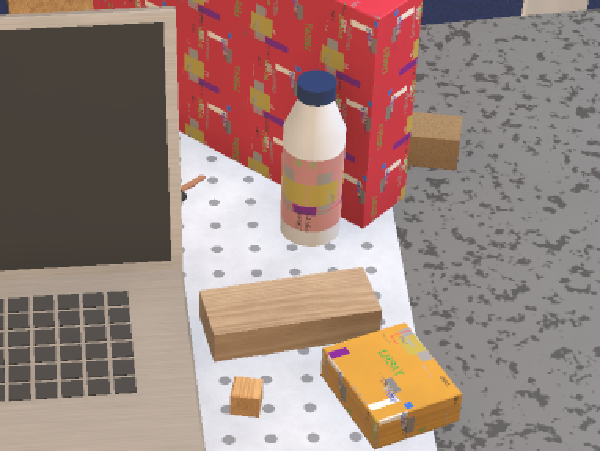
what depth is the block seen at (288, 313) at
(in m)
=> 1.31
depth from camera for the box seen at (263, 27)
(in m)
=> 1.39
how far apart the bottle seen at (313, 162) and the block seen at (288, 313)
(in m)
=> 0.13
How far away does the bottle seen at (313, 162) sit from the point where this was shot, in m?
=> 1.36
